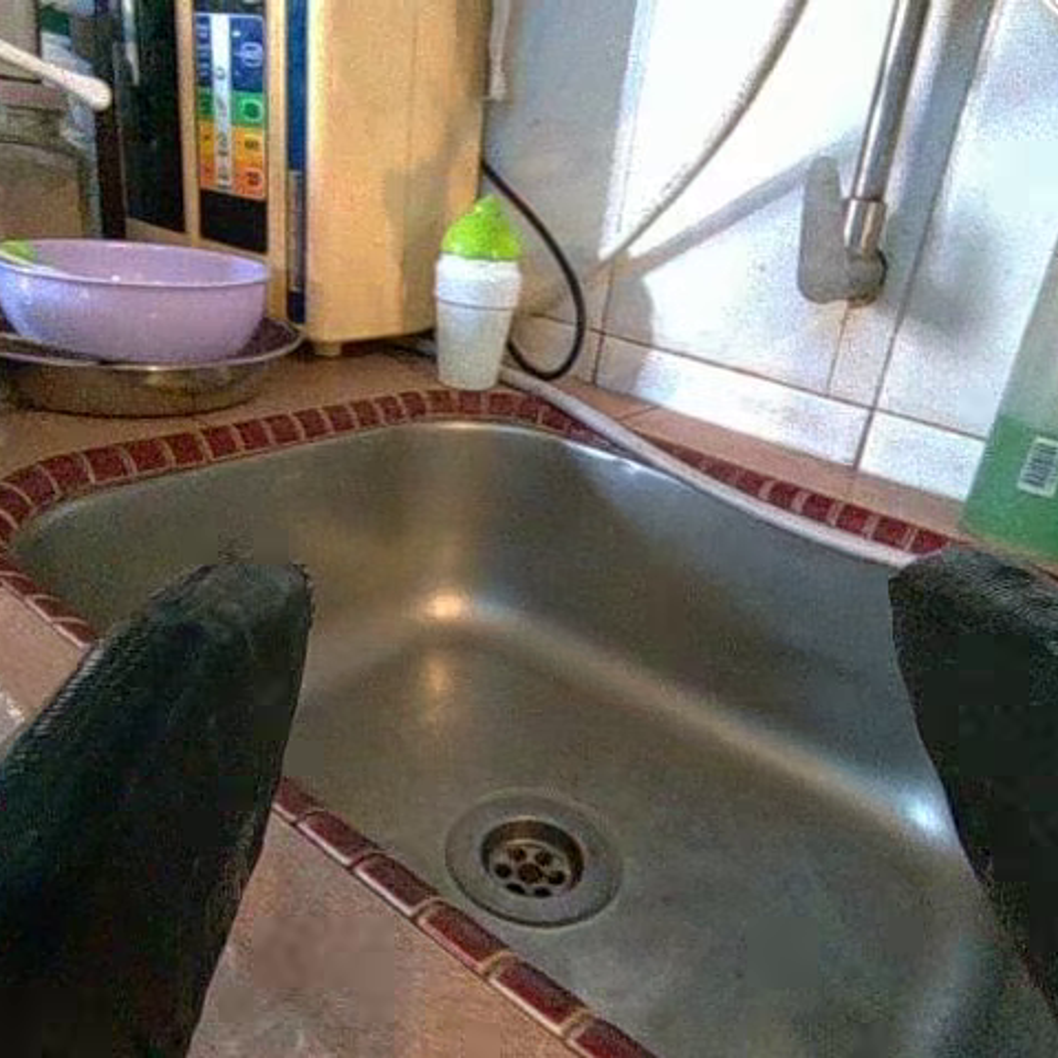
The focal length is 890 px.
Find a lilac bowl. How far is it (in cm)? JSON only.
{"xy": [146, 303], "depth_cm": 43.2}
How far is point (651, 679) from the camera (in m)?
0.52
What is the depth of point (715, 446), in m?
0.52
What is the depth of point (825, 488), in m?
0.48
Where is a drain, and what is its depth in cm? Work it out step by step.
Pixel: (527, 854)
Endpoints: (448, 859), (616, 859)
Size in the image = 616 - 448 = 168 px
Physical size ≈ 8.1 cm
Depth = focal length · physical size / size in the image = 890 · 8.1 / 168 = 42.9 cm
